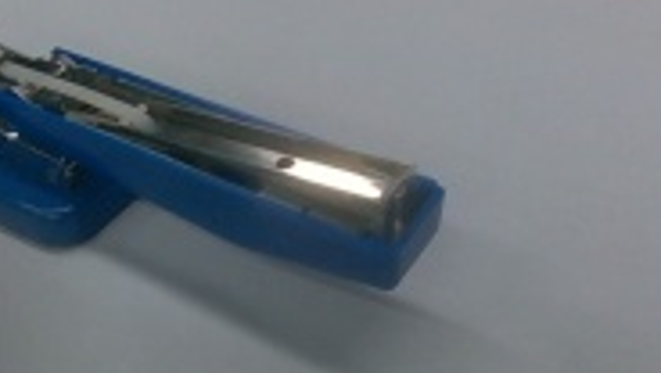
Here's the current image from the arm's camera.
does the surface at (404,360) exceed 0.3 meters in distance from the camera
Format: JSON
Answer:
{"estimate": false}
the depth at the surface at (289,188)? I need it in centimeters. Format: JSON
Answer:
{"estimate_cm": 15.9}
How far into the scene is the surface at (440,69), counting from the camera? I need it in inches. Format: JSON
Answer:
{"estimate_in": 10.2}
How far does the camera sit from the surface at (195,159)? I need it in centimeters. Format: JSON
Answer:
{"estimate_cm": 17.1}
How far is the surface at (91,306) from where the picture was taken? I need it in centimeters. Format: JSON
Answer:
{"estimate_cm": 18.0}
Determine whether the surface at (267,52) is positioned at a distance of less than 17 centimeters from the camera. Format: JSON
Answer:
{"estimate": false}
